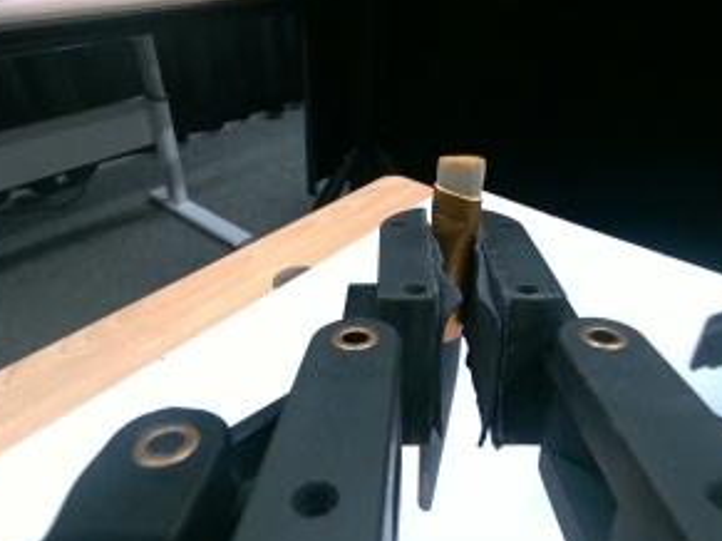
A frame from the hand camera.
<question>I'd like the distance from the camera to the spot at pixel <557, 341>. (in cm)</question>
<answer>about 7.6 cm</answer>
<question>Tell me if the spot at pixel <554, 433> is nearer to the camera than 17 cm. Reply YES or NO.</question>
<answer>YES</answer>
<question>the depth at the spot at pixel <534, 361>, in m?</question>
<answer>about 0.084 m</answer>
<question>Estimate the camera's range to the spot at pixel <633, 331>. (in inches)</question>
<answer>about 2.9 in</answer>
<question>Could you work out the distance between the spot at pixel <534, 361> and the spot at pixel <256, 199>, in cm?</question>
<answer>about 196.7 cm</answer>
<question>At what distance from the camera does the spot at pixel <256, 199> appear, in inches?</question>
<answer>about 78.4 in</answer>
